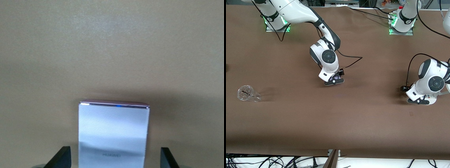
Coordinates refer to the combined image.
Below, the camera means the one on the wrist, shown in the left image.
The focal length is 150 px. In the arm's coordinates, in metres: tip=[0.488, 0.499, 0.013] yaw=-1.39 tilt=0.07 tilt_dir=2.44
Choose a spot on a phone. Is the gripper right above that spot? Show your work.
Phone: at (113, 138)
Going straight down, the gripper lands at: (117, 151)
Gap right in the picture ≈ -0.004 m
Gap up in the picture ≈ 0.015 m
Picture right, in the arm's axes = (cos(yaw), sin(yaw)) = (cos(-1.39), sin(-1.39)) = (0.180, -0.984)
Picture up, in the arm's axes = (-sin(yaw), cos(yaw)) = (0.984, 0.180)
Move = gap right * picture right + gap up * picture up = -0.004 * (0.180, -0.984) + 0.015 * (0.984, 0.180) = (0.014, 0.007) m
Goal = tip + move = (0.488, 0.499) + (0.014, 0.007) = (0.502, 0.506) m
Length of the move = sqrt(0.014^2 + 0.007^2) = 0.016 m
Lined up (within 0.02 m)? 0.016 < 0.02, so yes
